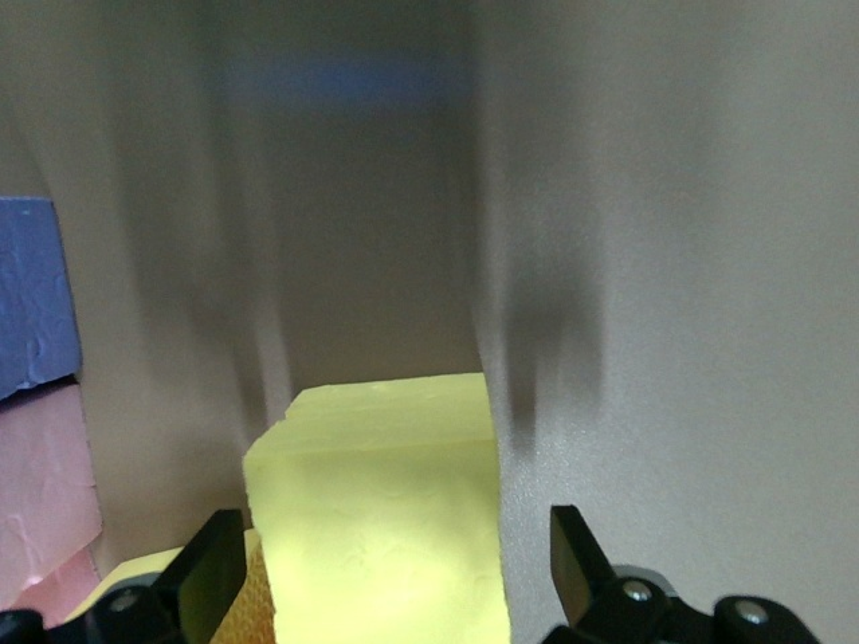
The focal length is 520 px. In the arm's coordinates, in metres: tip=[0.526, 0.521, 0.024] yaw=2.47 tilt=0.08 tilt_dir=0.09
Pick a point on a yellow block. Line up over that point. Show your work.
Yellow block: at (377, 510)
Spot straight below the gripper: (398, 513)
Offset right in the image ≈ 0.001 m
Offset up in the image ≈ 0.023 m
Image right, in the arm's axes = (cos(yaw), sin(yaw)) = (cos(2.47), sin(2.47)) = (-0.783, 0.622)
Image up, in the arm's axes = (-sin(yaw), cos(yaw)) = (-0.622, -0.783)
Move = offset right × image right + offset up × image up = 0.001 × (-0.783, 0.622) + 0.023 × (-0.622, -0.783) = (-0.015, -0.017) m
Target = tip + move = (0.526, 0.521) + (-0.015, -0.017) = (0.511, 0.504) m
Distance to move = √((-0.015)² + (-0.017)²) = 0.023 m
Lined up to begin with (within 0.02 m)? 0.023 ≥ 0.02, so no
